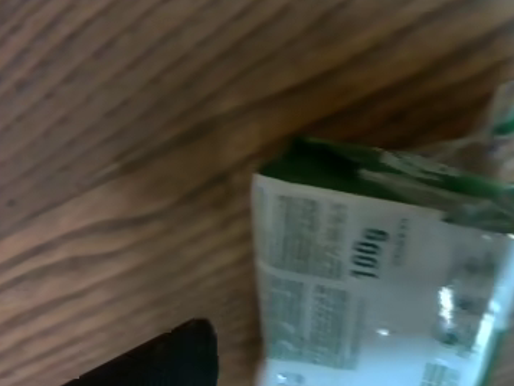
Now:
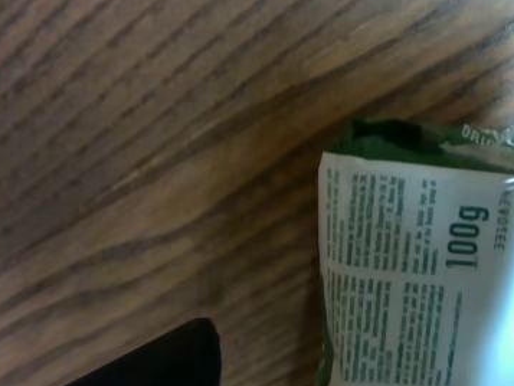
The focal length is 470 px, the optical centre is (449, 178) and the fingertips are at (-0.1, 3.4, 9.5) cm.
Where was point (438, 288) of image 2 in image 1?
[342, 292]
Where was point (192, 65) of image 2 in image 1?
[165, 77]
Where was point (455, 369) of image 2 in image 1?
[358, 357]
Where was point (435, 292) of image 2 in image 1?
[340, 295]
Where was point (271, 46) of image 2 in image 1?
[232, 66]
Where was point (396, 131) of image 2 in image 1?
[326, 154]
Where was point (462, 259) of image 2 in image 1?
[365, 271]
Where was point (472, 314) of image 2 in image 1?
[372, 315]
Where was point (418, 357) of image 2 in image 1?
[327, 345]
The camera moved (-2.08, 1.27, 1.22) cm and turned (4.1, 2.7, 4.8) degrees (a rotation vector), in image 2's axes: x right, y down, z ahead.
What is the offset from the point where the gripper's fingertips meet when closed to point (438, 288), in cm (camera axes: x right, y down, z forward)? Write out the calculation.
Same point in image 1: (342, 292)
Lens distortion: small
With the camera's turn undone = (342, 292) rotated by (-4.1, -2.7, -4.8) degrees = (328, 340)
Disparity in x = 328 − 438 = -110 px
Pixels from centre = 328 − 449 = -121 px
Depth = (focal length × move right − pixels from centre × move ahead) / disparity = (470 × (-2.08) − (-121) × 1.22) / (-110) = (-977.6 − (-147.62)) / (-110) = -829.98 / (-110) = 7.5 cm
Right of the camera = (x − centre x) × depth / focal length = (438 − 449) × 7.5 / 470 = -0.2 cm
Down from the camera = (y − centre y) × depth / focal length = (288 − 178) × 7.5 / 470 = 1.8 cm
From the fingertips = (right, down, depth) − fingertips = (-0.2, 1.8, 7.5) − (-0.1, 3.4, 9.5) = (-0.1, -1.6, -2.0) cm
Would the fingertips close on that exact spot? no
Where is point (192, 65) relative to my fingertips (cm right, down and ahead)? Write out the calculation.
Same point in image 1: (165, 77)
Lens distortion: small
With the camera's turn undone = (165, 77) rotated by (-4.1, -2.7, -4.8) degrees = (131, 135)
Disparity in y = 135 − 65 = 70 px
Pixels from centre = 135 − 178 = -43 px
Depth = (focal length × move down − pixels from centre × move ahead) / disparity = (470 × 1.27 − (-43) × 1.22) / 70 = (596.9 − (-52.46)) / 70 = 649.36 / 70 = 9.3 cm
Right of the camera = (x − centre x) × depth / focal length = (192 − 449) × 9.3 / 470 = -5.1 cm
Down from the camera = (y − centre y) × depth / focal length = (65 − 178) × 9.3 / 470 = -2.2 cm
From the fingertips = (right, down, depth) − fingertips = (-5.1, -2.2, 9.3) − (-0.1, 3.4, 9.5) = (-5.0, -5.6, -0.2) cm
Would the fingertips close on that exact spot? no
